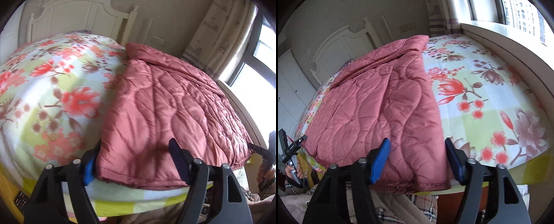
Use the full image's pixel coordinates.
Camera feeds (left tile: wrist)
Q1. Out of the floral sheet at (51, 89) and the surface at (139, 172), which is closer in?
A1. The surface at (139, 172)

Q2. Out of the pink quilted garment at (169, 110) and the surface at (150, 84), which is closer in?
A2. The pink quilted garment at (169, 110)

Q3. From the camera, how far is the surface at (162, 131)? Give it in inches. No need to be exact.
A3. 6 in

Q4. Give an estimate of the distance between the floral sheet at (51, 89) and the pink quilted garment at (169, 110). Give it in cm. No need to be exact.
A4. 21 cm

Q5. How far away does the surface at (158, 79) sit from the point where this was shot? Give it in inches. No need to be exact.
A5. 10 in

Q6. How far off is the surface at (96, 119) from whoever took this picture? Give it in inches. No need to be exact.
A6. 6 in

